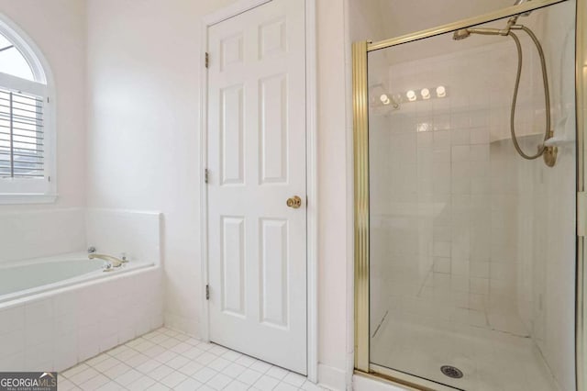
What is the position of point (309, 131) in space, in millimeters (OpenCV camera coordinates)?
(85, -337, 1430)

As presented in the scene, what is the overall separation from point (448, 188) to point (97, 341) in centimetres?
244

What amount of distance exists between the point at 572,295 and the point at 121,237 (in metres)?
2.85

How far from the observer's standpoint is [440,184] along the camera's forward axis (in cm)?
183

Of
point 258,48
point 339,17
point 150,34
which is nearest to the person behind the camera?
point 339,17

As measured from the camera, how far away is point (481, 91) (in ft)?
5.60

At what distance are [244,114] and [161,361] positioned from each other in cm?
155

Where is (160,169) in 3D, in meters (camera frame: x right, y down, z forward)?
(-1.00, -0.20, 2.04)

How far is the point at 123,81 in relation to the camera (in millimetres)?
2295

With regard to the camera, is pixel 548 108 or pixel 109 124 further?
pixel 109 124

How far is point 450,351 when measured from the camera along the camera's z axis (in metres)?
1.56

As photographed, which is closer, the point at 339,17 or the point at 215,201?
the point at 339,17

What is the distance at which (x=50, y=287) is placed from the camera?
1538 mm

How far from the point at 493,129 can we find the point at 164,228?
2.37 metres

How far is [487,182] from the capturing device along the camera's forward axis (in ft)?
5.79

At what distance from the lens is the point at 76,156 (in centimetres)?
255

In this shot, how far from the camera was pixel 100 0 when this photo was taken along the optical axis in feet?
8.07

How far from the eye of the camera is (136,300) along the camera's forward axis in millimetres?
1875

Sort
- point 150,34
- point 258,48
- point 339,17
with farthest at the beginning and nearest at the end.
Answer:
1. point 150,34
2. point 258,48
3. point 339,17

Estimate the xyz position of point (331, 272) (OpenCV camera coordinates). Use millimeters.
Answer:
(197, 396, 1399)

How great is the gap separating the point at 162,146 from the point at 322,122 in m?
1.29

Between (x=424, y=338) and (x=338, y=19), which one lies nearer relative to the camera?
(x=338, y=19)

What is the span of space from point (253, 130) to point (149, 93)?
1094 mm
